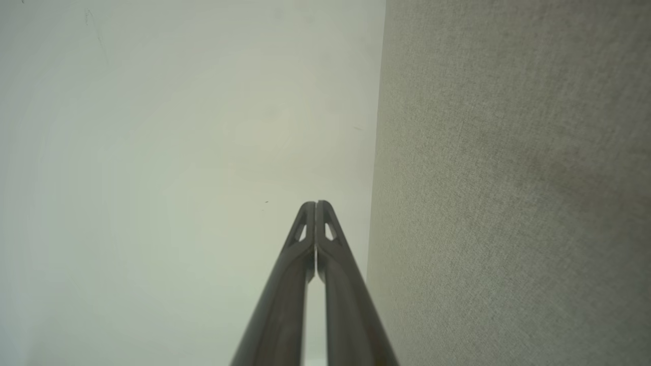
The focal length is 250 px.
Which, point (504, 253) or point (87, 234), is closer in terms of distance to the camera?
point (504, 253)

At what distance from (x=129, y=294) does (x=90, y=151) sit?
1.254ft

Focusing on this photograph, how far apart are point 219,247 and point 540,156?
2.102 feet

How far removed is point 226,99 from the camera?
0.496 metres

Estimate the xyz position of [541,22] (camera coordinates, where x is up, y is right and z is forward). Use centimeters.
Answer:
(9.1, 10.8, 11.8)

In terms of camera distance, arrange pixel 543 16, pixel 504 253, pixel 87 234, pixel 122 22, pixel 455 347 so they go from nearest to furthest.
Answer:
pixel 543 16 → pixel 504 253 → pixel 455 347 → pixel 122 22 → pixel 87 234

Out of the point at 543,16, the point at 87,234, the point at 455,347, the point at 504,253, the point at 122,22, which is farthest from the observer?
the point at 87,234

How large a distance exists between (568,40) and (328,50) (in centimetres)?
45.6

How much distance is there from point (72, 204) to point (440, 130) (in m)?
0.748

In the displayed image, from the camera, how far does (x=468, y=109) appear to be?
6.97 inches

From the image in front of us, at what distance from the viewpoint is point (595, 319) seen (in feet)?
0.341

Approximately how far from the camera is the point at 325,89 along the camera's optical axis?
1.664 feet

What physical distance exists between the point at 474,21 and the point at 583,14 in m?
0.079

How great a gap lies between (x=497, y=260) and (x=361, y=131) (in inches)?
17.26

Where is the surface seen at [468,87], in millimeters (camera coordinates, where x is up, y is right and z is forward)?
(82, 102, 175)

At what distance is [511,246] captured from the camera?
14.7cm

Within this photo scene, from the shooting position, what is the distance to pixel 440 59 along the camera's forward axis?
0.208 meters

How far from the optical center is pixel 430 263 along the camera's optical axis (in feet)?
0.788

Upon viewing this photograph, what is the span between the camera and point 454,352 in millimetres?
209

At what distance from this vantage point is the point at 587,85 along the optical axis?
3.99 inches

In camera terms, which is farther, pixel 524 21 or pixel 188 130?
pixel 188 130

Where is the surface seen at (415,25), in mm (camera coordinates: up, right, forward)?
(184, 93, 253)

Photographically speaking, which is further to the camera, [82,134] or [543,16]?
[82,134]
